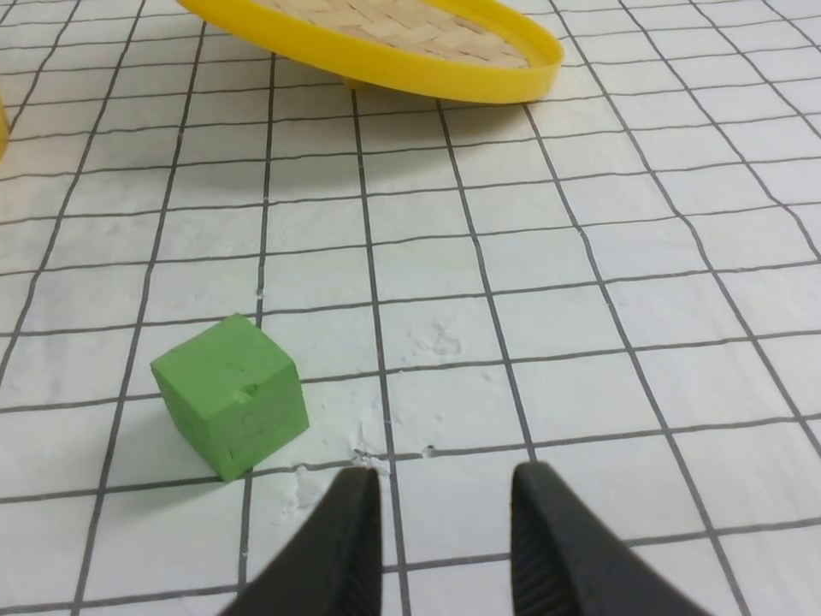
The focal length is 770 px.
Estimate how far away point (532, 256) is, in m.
0.337
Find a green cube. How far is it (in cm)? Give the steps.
Location: (227, 375)
Endpoints: (196, 336), (273, 452)
Size in pixels = √((273 − 196)² + (452 − 336)²) = 139 px
Real size ≈ 4.6 cm
Depth = focal length × real size / size in pixels = 770 × 4.6 / 139 = 25.5 cm
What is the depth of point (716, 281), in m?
0.320
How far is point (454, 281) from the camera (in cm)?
32.6
